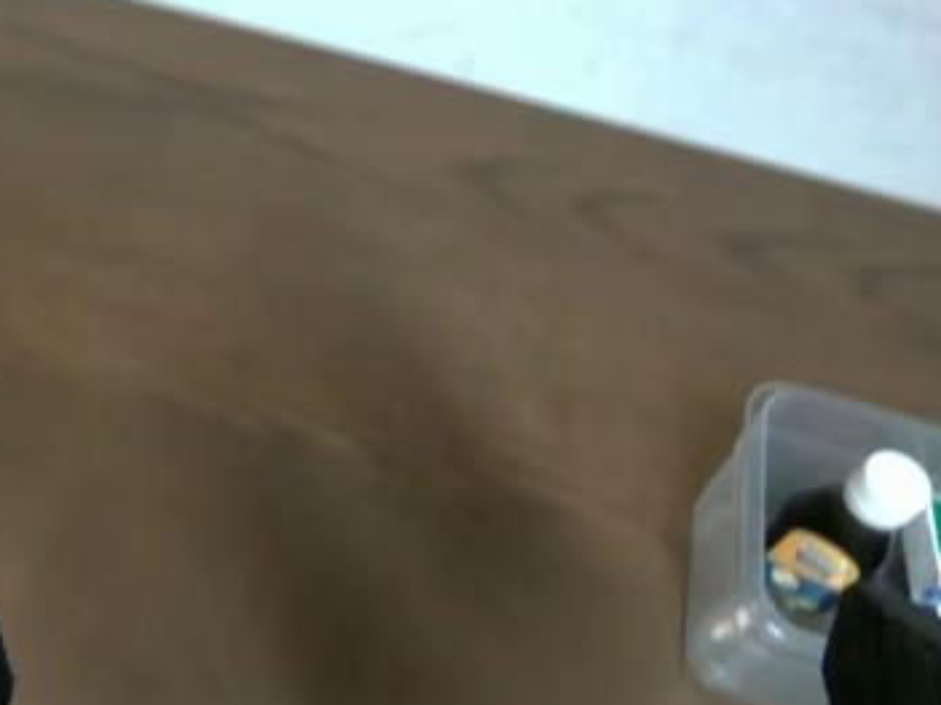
* **breadth of the white cap seen at (886,491):** 3.4 centimeters
* **viewer distance to the dark bottle seen at (837,524):** 40.4 centimeters
